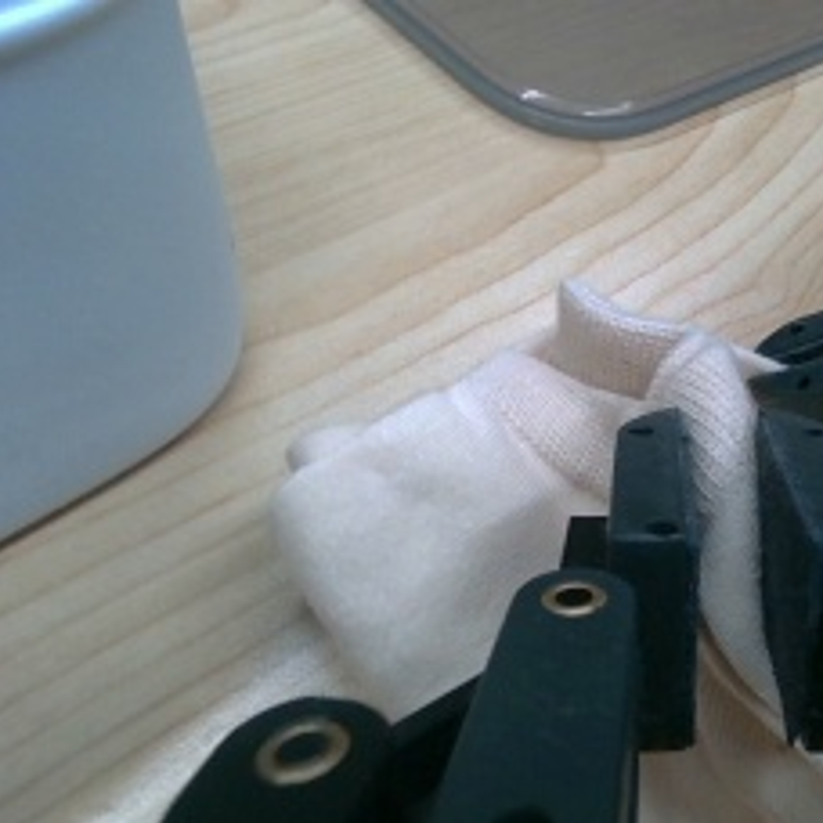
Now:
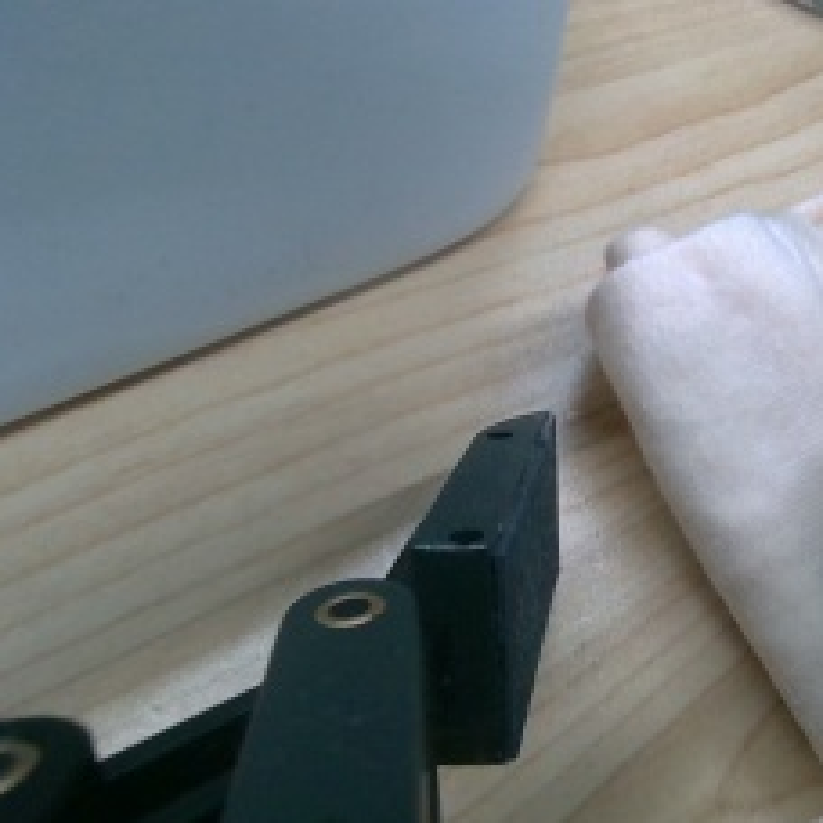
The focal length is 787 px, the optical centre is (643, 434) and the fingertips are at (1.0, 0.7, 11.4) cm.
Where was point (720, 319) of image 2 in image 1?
[400, 511]
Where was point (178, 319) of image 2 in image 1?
out of view
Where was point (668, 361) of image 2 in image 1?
[350, 564]
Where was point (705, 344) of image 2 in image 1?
[387, 540]
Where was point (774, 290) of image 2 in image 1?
[455, 472]
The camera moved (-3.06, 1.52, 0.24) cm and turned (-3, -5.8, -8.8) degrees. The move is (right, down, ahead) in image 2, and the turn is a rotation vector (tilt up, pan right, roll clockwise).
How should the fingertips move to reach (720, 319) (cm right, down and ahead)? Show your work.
In image 1: (400, 511)
Lens distortion: small
Corrected for the turn = (400, 511) rotated by (3, 5.8, 8.8) degrees = (480, 437)
Disparity in x = 480 - 720 = -240 px
Pixels from centre = 480 - 643 = -163 px
Depth = (focal length × move right - pixels from centre × move ahead) / disparity = (787 × (-3.06) - (-163) × 0.24) / (-240) = (-2408.22 - (-39.12)) / (-240) = -2369.1 / (-240) = 9.9 cm
Right of the camera = (x - centre x) × depth / focal length = (720 - 643) × 9.9 / 787 = 1.0 cm
Down from the camera = (y - centre y) × depth / focal length = (319 - 434) × 9.9 / 787 = -1.4 cm
From the fingertips = (right, down, depth) - fingertips = (1.0, -1.4, 9.9) - (1.0, 0.7, 11.4) = (0.0, -2.1, -1.5) cm
Between the fingers? no
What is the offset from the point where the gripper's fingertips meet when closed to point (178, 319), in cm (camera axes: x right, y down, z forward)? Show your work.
In image 1: out of view, so can't triangulate
Depth by eye ≈ 10.9 cm
Right of the camera = (x - centre x) × depth / focal length = (178 - 643) × 10.9 / 787 = -6.4 cm
Down from the camera = (y - centre y) × depth / focal length = (319 - 434) × 10.9 / 787 = -1.6 cm
From the fingertips = (right, down, depth) - fingertips = (-6.4, -1.6, 10.9) - (1.0, 0.7, 11.4) = (-7.4, -2.3, -0.5) cm
Between the fingers? no
